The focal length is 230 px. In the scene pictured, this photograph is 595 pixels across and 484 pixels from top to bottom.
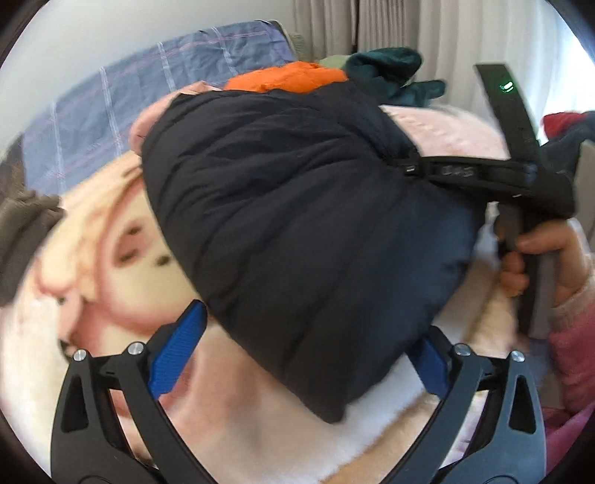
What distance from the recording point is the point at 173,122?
0.507ft

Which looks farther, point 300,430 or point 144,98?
point 144,98

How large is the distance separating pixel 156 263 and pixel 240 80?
1.741ft

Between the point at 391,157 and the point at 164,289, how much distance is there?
23.2 cm

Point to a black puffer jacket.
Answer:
(298, 223)

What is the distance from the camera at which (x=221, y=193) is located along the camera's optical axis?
0.113 meters

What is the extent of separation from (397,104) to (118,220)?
1.763 ft

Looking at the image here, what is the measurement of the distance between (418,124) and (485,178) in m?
0.273

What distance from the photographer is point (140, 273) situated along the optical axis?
17.6 centimetres

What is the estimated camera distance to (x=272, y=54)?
928 millimetres

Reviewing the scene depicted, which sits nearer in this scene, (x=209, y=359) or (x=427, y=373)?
(x=427, y=373)

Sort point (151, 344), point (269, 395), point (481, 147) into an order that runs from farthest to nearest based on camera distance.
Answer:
1. point (481, 147)
2. point (269, 395)
3. point (151, 344)

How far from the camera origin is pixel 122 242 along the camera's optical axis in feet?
0.672

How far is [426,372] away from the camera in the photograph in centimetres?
7.1

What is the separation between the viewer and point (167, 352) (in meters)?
0.069

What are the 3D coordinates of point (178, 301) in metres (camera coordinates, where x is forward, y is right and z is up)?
(0.156, -0.092, -0.051)

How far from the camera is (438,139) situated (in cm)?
28.2

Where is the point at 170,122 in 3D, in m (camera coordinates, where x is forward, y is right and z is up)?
(0.155, -0.108, 0.097)
